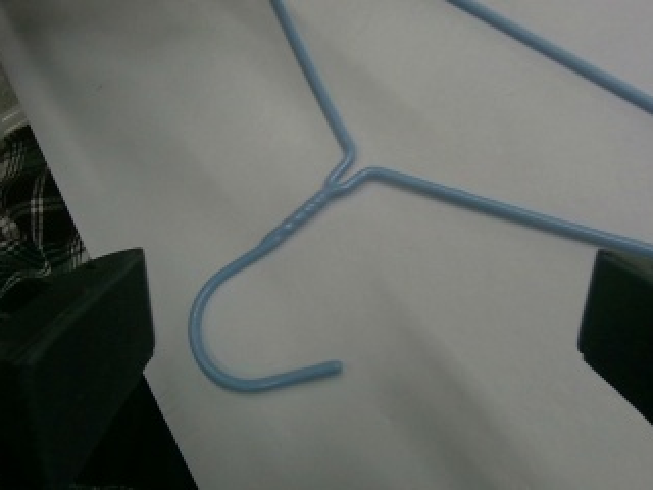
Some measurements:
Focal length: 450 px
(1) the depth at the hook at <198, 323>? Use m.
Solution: It's roughly 0.167 metres from the lens.
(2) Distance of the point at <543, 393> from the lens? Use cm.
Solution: About 14.7 centimetres from the camera.
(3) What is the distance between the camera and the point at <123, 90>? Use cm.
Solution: That's 21.7 centimetres.
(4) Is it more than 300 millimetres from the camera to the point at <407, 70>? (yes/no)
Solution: no
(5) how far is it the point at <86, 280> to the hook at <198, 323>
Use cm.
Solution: Approximately 9.3 centimetres.
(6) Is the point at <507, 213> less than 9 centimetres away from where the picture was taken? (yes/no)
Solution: no
